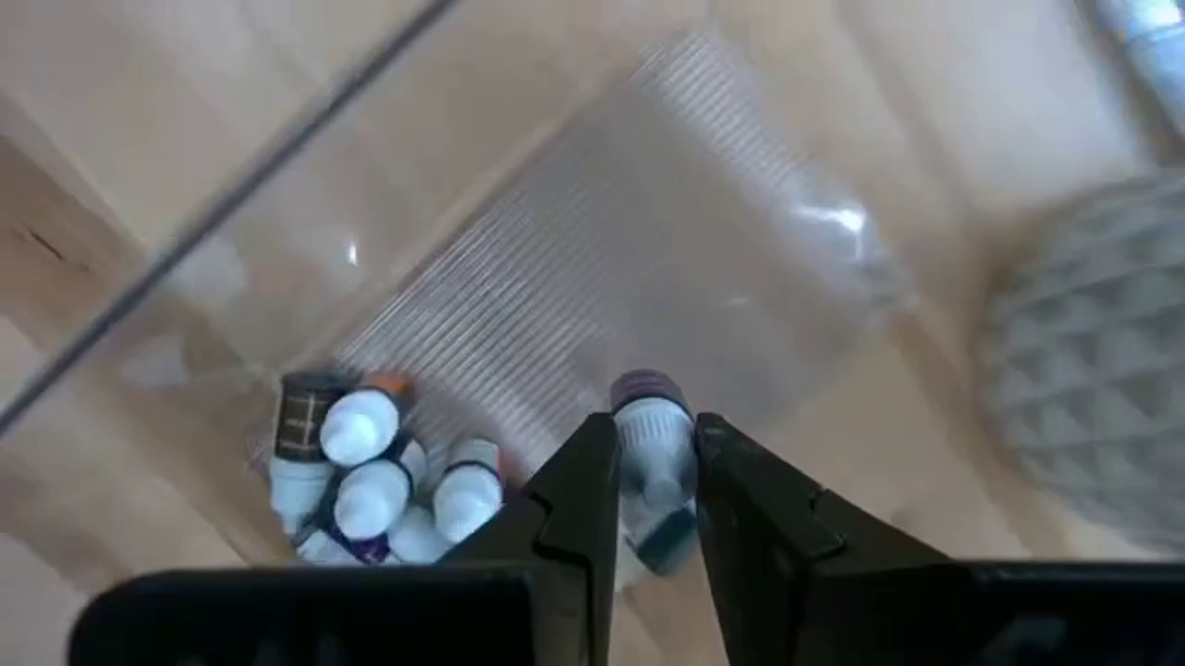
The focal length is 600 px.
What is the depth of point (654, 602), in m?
0.214
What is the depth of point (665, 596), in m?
0.215
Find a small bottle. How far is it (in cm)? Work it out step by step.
Pixel: (360, 428)
Endpoints: (346, 397), (391, 441)
Apparent span = √((391 − 346)² + (441 − 397)²) = 63 px
Physical span ≈ 1.6 cm
Depth = focal length × physical span ÷ apparent span = 600 × 1.6 ÷ 63 = 15.2 cm
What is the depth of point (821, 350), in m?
0.209
